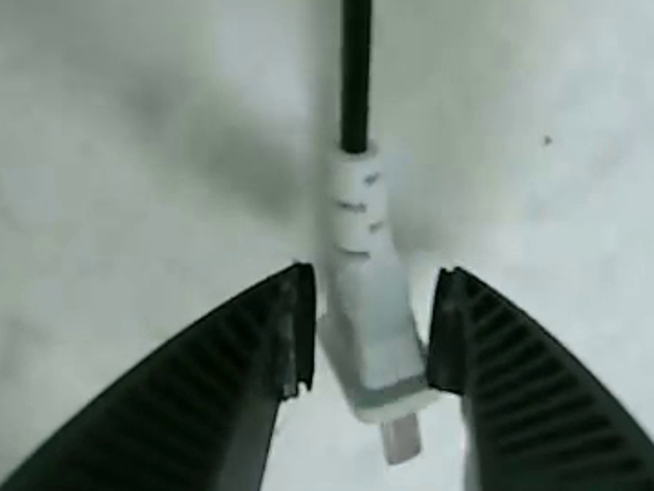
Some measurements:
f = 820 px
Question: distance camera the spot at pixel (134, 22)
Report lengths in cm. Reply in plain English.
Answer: Looking through the camera, the spot at pixel (134, 22) is about 10.9cm away.

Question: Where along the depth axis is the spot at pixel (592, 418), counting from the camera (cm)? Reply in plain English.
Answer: The camera is separated from the spot at pixel (592, 418) by 9.5cm.

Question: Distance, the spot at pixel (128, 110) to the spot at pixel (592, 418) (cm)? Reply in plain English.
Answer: Straight-line distance, the spot at pixel (128, 110) to the spot at pixel (592, 418): 7.5cm.

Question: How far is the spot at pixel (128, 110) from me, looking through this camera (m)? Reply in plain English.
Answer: Relative to the camera, the spot at pixel (128, 110) sits at a depth of 0.119m.

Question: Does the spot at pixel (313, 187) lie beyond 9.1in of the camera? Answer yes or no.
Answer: no

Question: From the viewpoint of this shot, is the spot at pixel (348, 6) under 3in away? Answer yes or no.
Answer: no

